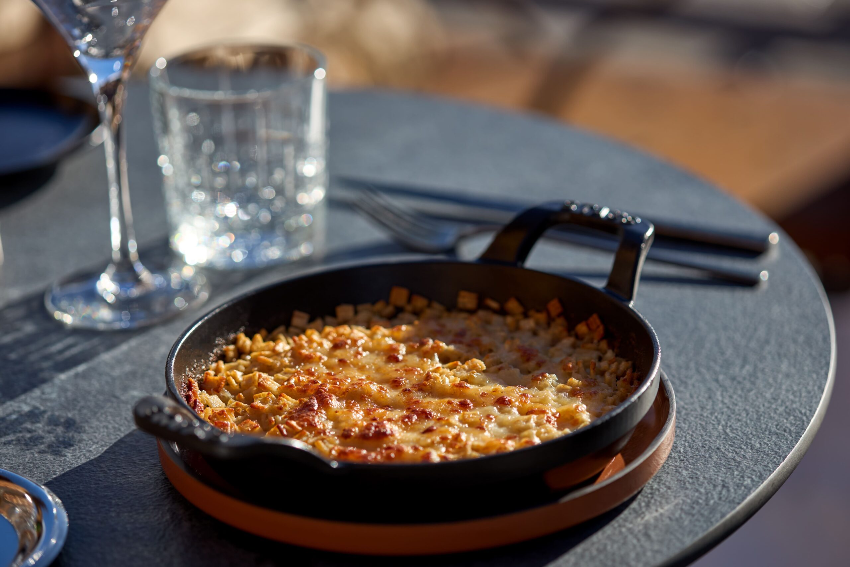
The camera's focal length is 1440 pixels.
[INFO] the clear drinking glass located at (242, 152) width: 8.9 centimetres
[INFO] max dimension of the terracotta serving plate located at (438, 534): 16.6 centimetres
[INFO] the browned melted cheese crust located at (417, 383) end-to-end length: 17.6 centimetres
[INFO] Euclidean distance the clear drinking glass located at (242, 152) to the silver fork located at (453, 233): 12.2 centimetres
[INFO] the black cast iron skillet located at (440, 478) to the browned melted cheese crust located at (417, 383) dist: 8.7 centimetres
[INFO] the silver fork located at (453, 233) real-world length: 22.9 centimetres
